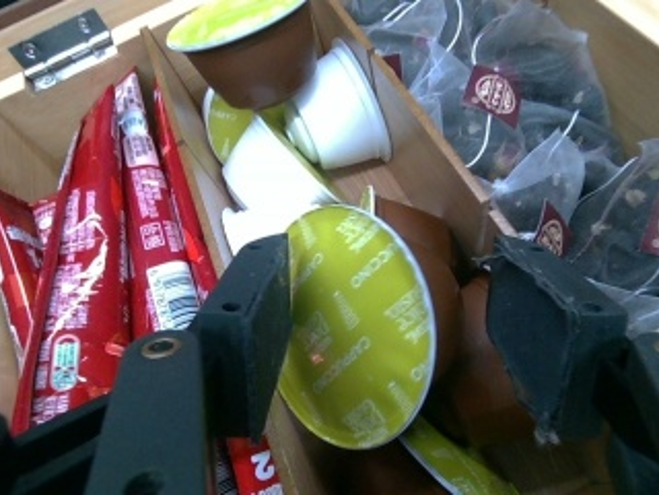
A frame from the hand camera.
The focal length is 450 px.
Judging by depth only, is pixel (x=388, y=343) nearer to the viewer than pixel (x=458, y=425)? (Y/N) Y.
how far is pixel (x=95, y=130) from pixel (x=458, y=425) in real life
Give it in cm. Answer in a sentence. A straight line from pixel (x=458, y=425) to pixel (x=95, y=130) would be 14.7 centimetres long.
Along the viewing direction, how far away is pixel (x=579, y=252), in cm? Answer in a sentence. Pixel (x=579, y=252) sits 13.0 centimetres from the camera.
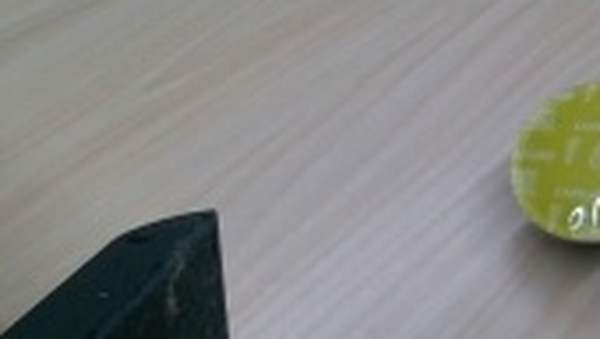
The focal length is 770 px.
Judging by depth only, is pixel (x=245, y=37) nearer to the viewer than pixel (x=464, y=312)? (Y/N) N.
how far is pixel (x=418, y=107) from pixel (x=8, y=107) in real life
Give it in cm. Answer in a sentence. A straight line from pixel (x=8, y=107) to pixel (x=418, y=107) would be 15.6 centimetres long.
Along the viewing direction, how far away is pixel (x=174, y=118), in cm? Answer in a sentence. Pixel (x=174, y=118) sits 30.5 centimetres from the camera.
